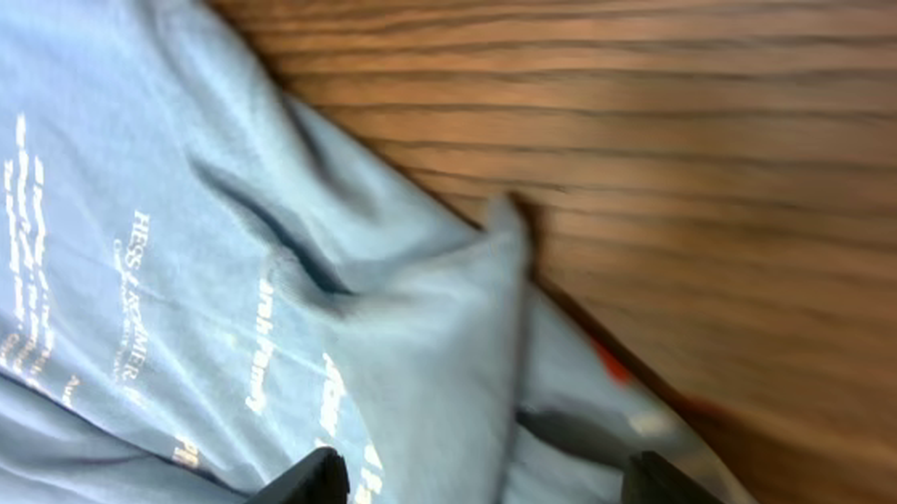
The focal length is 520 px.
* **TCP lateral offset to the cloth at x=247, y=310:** Left by 8.7 cm.
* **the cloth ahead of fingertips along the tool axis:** 9.7 cm.
